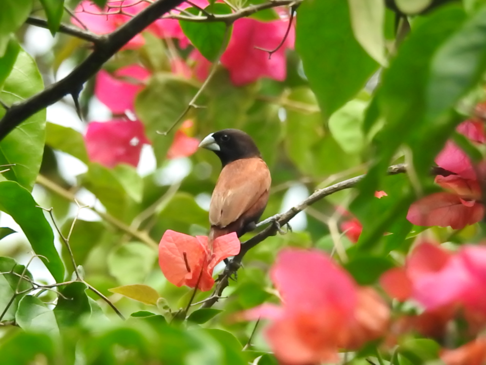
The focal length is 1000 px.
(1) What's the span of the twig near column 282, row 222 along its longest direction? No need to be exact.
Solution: 168 millimeters
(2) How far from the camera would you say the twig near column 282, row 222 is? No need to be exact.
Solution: 674 millimeters
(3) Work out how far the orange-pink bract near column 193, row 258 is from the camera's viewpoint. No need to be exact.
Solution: 646 millimeters
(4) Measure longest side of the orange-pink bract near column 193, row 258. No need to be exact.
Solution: 53 millimeters
